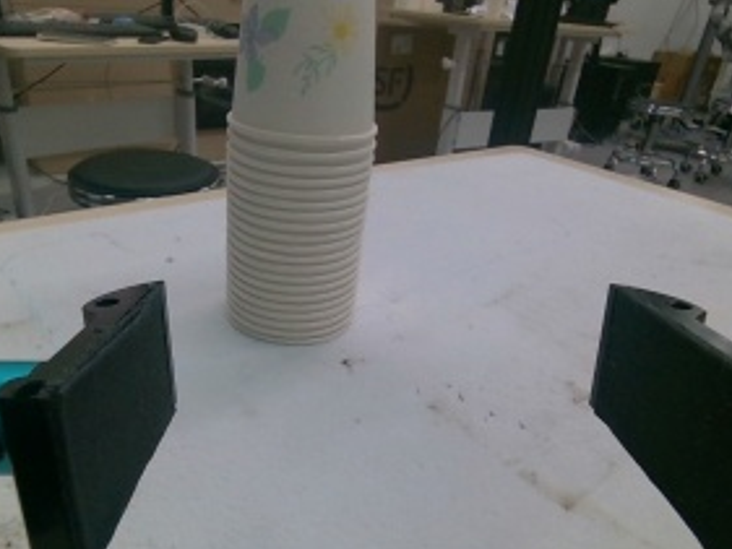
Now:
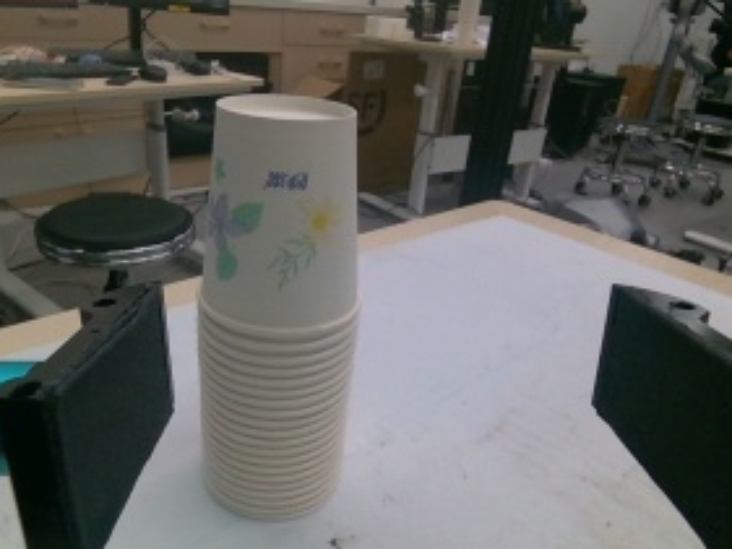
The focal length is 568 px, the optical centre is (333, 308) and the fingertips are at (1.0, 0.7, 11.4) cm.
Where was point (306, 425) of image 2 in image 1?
[324, 243]
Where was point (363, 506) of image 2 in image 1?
[374, 341]
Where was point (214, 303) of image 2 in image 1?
[243, 117]
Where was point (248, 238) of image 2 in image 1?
[276, 45]
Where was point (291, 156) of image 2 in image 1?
out of view
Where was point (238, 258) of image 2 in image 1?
[266, 67]
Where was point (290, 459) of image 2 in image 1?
[309, 278]
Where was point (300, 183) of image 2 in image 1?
out of view
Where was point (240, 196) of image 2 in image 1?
[269, 4]
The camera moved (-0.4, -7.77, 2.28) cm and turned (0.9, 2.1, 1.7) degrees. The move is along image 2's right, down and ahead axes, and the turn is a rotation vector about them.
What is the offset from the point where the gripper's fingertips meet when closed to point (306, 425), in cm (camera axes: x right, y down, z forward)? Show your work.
In image 1: (324, 243)
Lens distortion: small
Corrected for the turn = (324, 243) rotated by (-0.9, -2.1, -1.7) degrees = (301, 253)
Disparity in y = 253 − 425 = -172 px
Pixels from centre = 253 − 308 = -55 px
Depth = (focal length × move down − pixels from centre × move ahead) ÷ disparity = (568 × (-7.77) − (-55) × 2.28) ÷ (-172) = (-4413.36 − (-125.4)) ÷ (-172) = -4287.96 ÷ (-172) = 24.9 cm
Right of the camera = (x − centre x) × depth ÷ focal length = (306 − 333) × 24.9 ÷ 568 = -1.2 cm
Down from the camera = (y − centre y) × depth ÷ focal length = (425 − 308) × 24.9 ÷ 568 = 5.1 cm
Offset = (right, down, depth) − fingertips = (-1.2, 5.1, 24.9) − (1.0, 0.7, 11.4) = (-2.2, 4.4, 13.5) cm
Is that point where the fingertips would close? no
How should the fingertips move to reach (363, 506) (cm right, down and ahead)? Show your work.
In image 1: (374, 341)
Lens distortion: small
Corrected for the turn = (374, 341) rotated by (-0.9, -2.1, -1.7) degrees = (354, 349)
Disparity in y = 349 − 506 = -157 px
Pixels from centre = 349 − 308 = 41 px
Depth = (focal length × move down − pixels from centre × move ahead) ÷ disparity = (568 × (-7.77) − 41 × 2.28) ÷ (-157) = (-4413.36 − 93.48) ÷ (-157) = -4506.84 ÷ (-157) = 28.7 cm
Right of the camera = (x − centre x) × depth ÷ focal length = (363 − 333) × 28.7 ÷ 568 = 1.5 cm
Down from the camera = (y − centre y) × depth ÷ focal length = (506 − 308) × 28.7 ÷ 568 = 10.0 cm
Offset = (right, down, depth) − fingertips = (1.5, 10.0, 28.7) − (1.0, 0.7, 11.4) = (0.5, 9.3, 17.3) cm
Is that point where the fingertips would close? no
